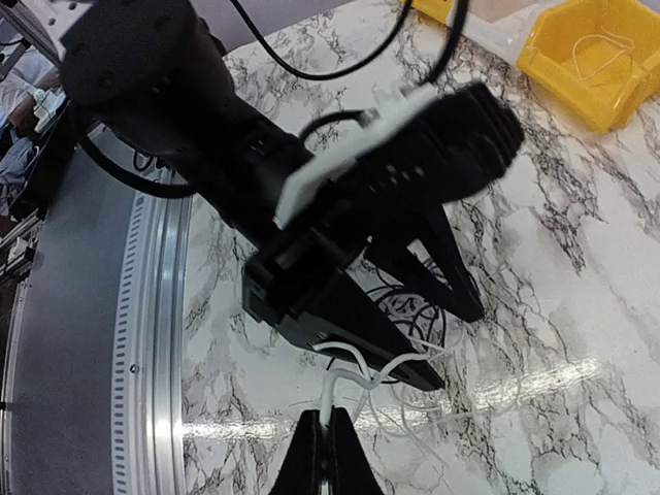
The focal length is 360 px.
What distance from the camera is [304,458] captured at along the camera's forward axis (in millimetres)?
68

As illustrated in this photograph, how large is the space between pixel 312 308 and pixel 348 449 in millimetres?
72

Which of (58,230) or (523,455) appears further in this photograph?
(58,230)

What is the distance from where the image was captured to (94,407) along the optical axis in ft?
1.201

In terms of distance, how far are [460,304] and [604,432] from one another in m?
0.165

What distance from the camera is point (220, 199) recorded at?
0.577ft

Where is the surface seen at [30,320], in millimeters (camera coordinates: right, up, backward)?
(-567, -146, -521)

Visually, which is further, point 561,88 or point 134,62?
point 561,88

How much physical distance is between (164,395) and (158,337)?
6.8 centimetres

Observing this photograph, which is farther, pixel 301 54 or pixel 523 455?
pixel 301 54

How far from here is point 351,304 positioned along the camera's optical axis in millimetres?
144

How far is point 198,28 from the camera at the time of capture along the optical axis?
4.14 inches

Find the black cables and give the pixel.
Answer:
(413, 310)

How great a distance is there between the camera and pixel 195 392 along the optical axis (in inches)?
12.55

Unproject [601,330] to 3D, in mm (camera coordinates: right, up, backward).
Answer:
(213, -65, -207)

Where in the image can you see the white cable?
(356, 380)

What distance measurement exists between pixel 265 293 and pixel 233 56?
587 millimetres

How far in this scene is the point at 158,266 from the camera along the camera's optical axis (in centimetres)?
41.5

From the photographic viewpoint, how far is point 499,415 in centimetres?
21.6
